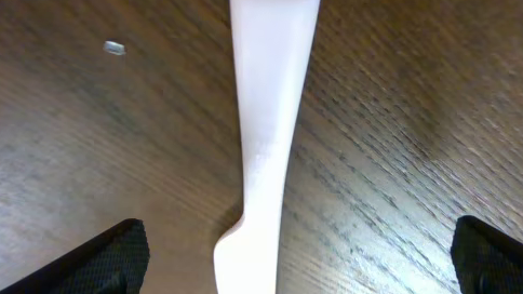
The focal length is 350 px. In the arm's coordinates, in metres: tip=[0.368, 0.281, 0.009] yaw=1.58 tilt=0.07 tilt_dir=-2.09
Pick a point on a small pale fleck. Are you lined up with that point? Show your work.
Small pale fleck: at (115, 48)
Going straight down, the gripper lands at: (303, 194)
Offset right in the image ≈ -0.052 m
Offset up in the image ≈ 0.045 m
Image right, in the arm's axes = (cos(yaw), sin(yaw)) = (cos(1.58), sin(1.58)) = (-0.009, 1.000)
Image up, in the arm's axes = (-sin(yaw), cos(yaw)) = (-1.000, -0.009)
Move = offset right × image right + offset up × image up = -0.052 × (-0.009, 1.000) + 0.045 × (-1.000, -0.009) = (-0.045, -0.052) m
Target = tip + move = (0.368, 0.281) + (-0.045, -0.052) = (0.323, 0.229) m
Distance to move = √((-0.045)² + (-0.052)²) = 0.069 m
Lined up (within 0.02 m)? 0.069 ≥ 0.02, so no
